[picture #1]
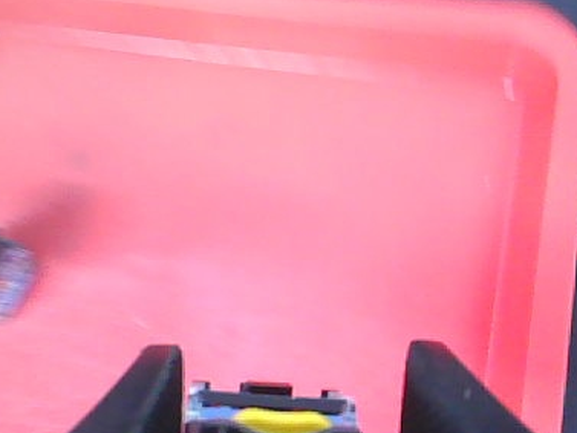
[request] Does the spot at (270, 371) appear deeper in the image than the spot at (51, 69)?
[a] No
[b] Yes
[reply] [a] No
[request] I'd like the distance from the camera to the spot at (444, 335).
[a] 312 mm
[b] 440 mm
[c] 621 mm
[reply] [a] 312 mm
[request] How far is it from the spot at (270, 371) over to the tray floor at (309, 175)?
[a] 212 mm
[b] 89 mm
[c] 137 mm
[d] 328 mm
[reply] [b] 89 mm
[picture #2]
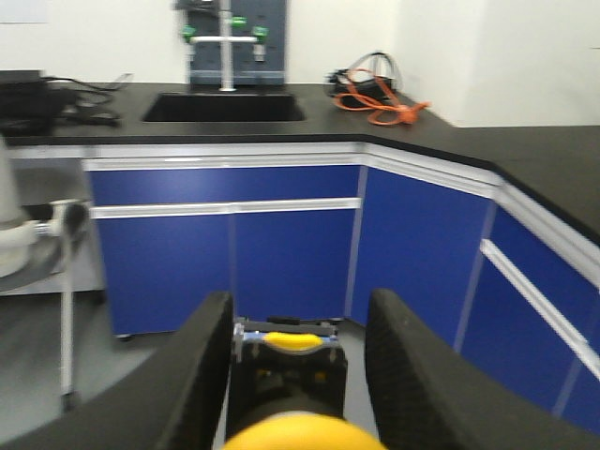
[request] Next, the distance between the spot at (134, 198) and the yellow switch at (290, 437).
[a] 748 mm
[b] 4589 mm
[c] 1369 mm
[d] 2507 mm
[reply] [c] 1369 mm
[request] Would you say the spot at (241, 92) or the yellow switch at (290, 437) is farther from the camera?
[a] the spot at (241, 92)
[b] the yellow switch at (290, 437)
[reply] [a] the spot at (241, 92)
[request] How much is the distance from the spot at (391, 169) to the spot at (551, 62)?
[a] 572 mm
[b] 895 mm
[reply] [a] 572 mm
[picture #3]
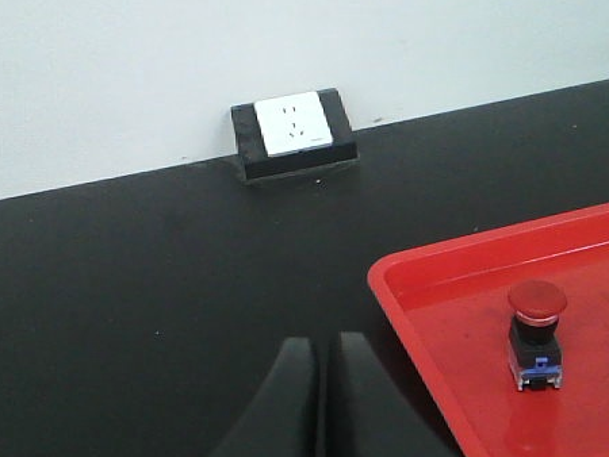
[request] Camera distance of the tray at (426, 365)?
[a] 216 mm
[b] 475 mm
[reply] [b] 475 mm
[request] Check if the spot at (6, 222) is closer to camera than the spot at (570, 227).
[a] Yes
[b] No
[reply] [b] No
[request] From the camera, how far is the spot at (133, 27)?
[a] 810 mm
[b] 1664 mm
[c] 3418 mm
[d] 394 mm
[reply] [a] 810 mm
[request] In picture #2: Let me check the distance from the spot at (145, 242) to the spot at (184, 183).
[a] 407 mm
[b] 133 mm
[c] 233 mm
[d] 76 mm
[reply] [c] 233 mm
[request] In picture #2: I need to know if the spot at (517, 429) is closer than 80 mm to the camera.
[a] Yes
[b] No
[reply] [a] Yes
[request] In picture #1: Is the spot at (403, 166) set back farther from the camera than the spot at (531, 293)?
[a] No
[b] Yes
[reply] [b] Yes
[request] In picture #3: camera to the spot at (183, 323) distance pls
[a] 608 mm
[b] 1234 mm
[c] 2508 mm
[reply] [a] 608 mm
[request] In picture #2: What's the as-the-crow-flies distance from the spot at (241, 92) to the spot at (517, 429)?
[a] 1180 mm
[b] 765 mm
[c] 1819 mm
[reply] [c] 1819 mm
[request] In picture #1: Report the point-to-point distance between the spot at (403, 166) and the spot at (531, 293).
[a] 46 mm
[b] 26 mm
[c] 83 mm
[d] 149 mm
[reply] [c] 83 mm
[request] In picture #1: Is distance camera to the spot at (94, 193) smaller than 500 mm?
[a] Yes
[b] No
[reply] [a] Yes
